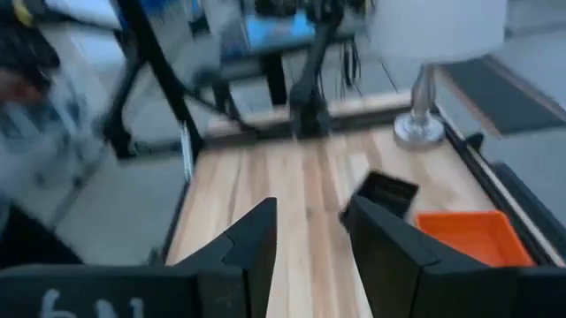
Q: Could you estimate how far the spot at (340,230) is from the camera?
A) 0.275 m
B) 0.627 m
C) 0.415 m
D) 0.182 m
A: B)
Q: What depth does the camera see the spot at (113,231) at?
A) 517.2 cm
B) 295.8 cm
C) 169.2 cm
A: C)
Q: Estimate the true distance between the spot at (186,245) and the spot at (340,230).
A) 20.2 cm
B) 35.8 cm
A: B)
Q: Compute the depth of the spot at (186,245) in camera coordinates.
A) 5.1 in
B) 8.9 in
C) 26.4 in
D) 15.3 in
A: C)
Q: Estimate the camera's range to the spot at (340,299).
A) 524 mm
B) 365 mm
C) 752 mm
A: A)
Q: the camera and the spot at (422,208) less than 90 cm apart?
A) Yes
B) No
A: A)
